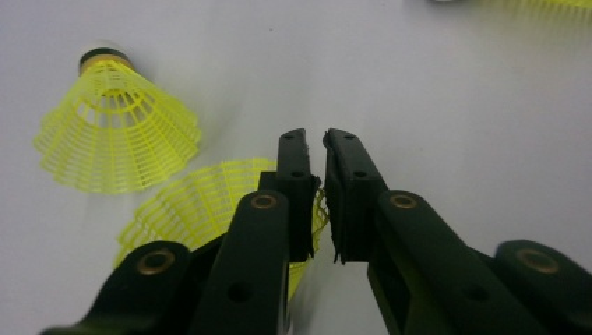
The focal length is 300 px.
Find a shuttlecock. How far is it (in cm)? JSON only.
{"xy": [116, 140], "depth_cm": 16.3}
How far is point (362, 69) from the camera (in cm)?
15.6
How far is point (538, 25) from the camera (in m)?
0.14
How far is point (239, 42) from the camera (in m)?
0.17
